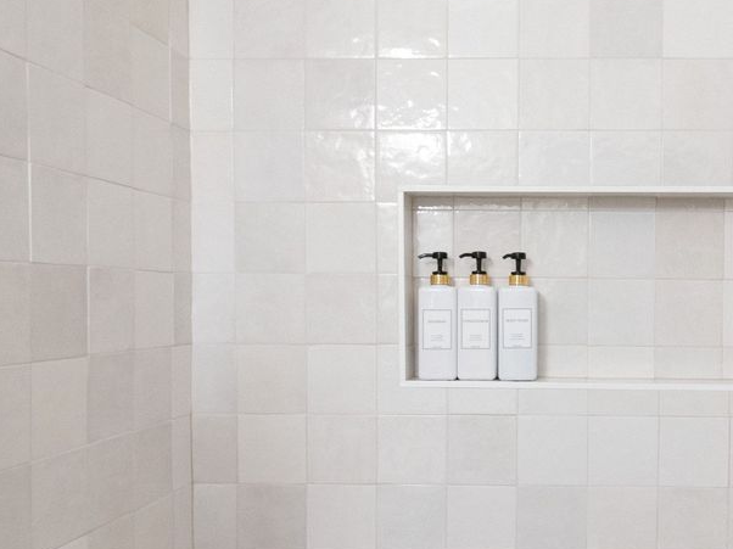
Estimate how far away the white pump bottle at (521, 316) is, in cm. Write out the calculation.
Endpoints: (519, 251), (518, 382)
True size ≈ 23.5 cm
Size in the image = √((519 - 518)² + (382 - 251)²) = 131 px
Focal length ≈ 990 px
Depth = focal length · true size / size in the image = 990 · 23.5 / 131 = 177.6 cm
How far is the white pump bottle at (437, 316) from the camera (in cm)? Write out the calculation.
Endpoints: (437, 251), (436, 381)
True size ≈ 23.5 cm
Size in the image = √((437 - 436)² + (381 - 251)²) = 130 px
Depth = focal length · true size / size in the image = 990 · 23.5 / 130 = 179.0 cm
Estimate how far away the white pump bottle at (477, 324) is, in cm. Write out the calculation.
Endpoints: (478, 250), (477, 381)
True size ≈ 23.6 cm
Size in the image = √((478 - 477)² + (381 - 250)²) = 131 px
Depth = focal length · true size / size in the image = 990 · 23.6 / 131 = 178.4 cm
